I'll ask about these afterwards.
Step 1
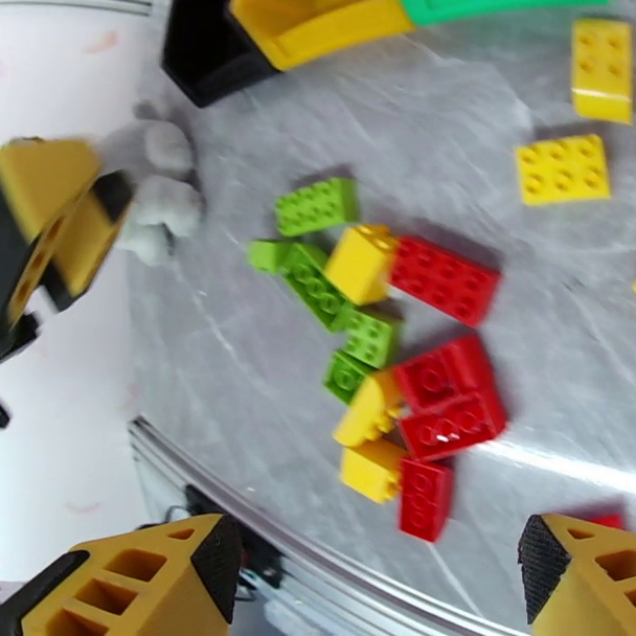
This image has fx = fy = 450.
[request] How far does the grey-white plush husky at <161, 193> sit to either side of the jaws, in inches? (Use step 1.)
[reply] Probably 8.5 inches left.
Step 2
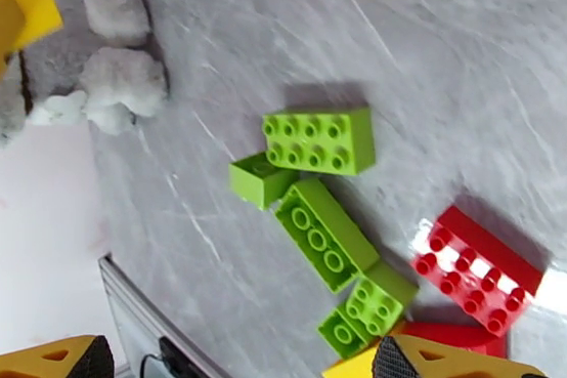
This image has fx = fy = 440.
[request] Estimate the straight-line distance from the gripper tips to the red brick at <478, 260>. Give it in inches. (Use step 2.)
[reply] Looks like 5.1 inches.
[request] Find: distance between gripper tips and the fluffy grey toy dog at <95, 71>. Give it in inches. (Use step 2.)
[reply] About 11.6 inches.
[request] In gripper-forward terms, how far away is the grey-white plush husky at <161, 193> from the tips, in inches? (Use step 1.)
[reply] Roughly 13.4 inches.
